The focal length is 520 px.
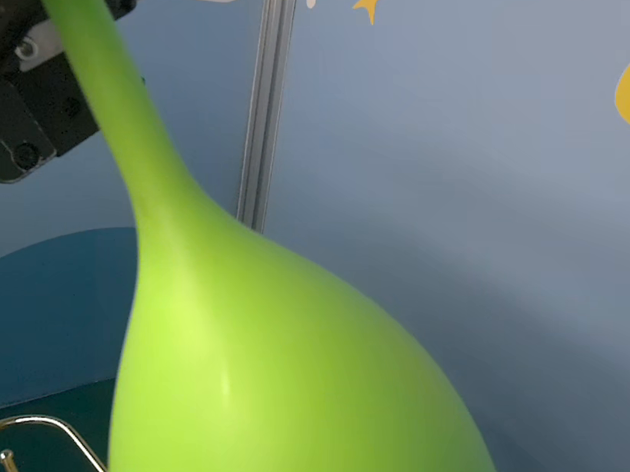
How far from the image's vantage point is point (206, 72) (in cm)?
75.3

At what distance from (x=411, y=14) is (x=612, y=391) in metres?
0.416

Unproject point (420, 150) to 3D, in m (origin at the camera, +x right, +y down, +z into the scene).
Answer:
(0.122, -0.092, 0.596)

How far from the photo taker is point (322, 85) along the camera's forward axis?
723 millimetres

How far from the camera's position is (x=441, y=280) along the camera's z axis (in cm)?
58.7

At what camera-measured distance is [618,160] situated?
1.407 feet

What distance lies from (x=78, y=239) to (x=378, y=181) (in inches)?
16.68

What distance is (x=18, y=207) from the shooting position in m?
0.674

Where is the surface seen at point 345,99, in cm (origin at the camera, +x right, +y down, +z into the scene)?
(4.1, -16.8, 68.9)

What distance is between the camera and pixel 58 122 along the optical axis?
0.574 feet

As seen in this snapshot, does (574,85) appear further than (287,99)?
No

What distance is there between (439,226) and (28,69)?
1.581 feet

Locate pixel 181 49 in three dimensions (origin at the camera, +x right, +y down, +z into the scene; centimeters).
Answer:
(-18.0, -23.8, 72.2)

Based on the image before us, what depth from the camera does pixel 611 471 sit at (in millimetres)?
454

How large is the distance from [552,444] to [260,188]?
0.548 meters

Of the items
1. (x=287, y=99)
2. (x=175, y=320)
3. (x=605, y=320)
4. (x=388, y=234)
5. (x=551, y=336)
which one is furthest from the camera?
(x=287, y=99)

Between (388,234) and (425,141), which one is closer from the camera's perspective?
(425,141)

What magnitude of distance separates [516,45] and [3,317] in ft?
2.298

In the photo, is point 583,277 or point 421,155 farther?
point 421,155

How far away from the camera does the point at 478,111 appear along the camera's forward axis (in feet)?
1.743

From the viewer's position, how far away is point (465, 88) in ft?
1.777

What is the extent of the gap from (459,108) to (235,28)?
36.8 centimetres

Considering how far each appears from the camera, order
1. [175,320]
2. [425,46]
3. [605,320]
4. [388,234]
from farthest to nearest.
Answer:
[388,234] → [425,46] → [605,320] → [175,320]
